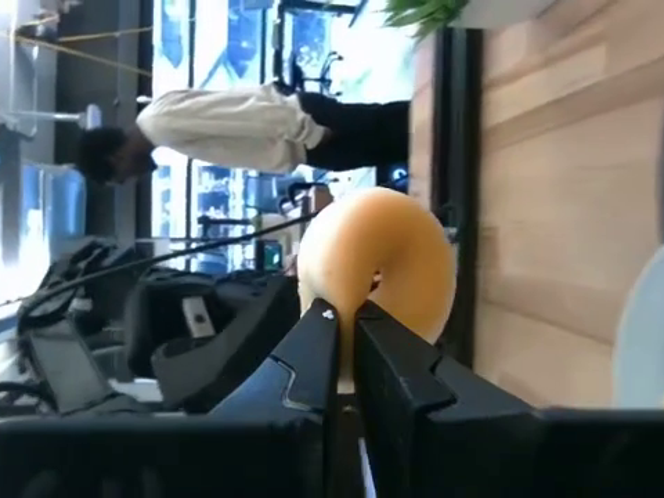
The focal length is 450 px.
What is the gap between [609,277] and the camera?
28.5 cm

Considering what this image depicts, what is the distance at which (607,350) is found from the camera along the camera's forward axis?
0.286 m

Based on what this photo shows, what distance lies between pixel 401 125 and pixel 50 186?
3.715 m

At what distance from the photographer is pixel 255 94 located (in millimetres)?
1431

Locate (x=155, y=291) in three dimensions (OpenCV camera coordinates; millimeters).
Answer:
(-86, 20, 215)

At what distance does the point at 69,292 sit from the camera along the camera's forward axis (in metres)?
0.397

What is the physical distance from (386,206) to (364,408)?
0.048m

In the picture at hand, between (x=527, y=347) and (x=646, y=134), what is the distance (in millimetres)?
179

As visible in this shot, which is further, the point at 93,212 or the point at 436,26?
the point at 93,212

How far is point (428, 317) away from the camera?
0.114m

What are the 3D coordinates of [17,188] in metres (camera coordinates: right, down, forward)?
(-2.501, -0.478, 3.420)

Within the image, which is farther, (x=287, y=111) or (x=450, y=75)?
(x=287, y=111)

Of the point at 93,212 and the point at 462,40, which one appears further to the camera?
the point at 93,212

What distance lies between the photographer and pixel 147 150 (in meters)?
1.448

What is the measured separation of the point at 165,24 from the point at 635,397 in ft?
14.889

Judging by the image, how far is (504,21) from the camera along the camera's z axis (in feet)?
1.161

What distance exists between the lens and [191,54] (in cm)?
396.0

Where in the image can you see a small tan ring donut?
[379, 263]
